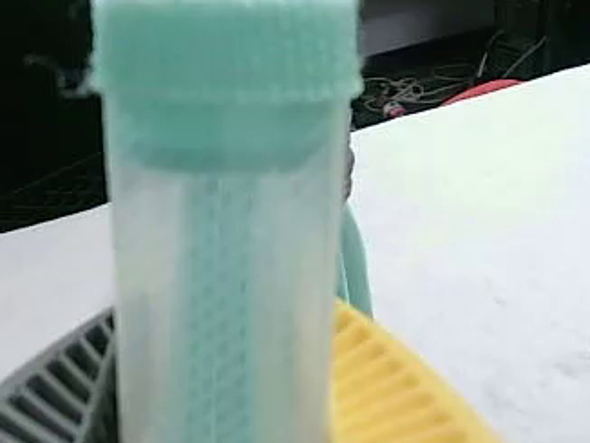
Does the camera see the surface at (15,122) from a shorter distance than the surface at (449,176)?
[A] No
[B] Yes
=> A
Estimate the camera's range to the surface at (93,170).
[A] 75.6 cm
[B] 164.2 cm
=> A
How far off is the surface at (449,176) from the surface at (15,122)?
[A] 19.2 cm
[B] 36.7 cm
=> B
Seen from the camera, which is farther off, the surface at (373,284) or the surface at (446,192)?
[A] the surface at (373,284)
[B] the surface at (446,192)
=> B
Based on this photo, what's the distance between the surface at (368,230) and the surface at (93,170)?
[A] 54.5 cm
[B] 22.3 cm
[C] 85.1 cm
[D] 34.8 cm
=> D
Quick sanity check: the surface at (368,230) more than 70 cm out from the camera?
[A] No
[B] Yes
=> A
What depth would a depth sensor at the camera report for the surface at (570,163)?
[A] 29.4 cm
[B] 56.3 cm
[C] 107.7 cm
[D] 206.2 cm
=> B
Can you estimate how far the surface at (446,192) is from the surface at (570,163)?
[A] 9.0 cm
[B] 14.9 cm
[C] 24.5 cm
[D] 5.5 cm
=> A
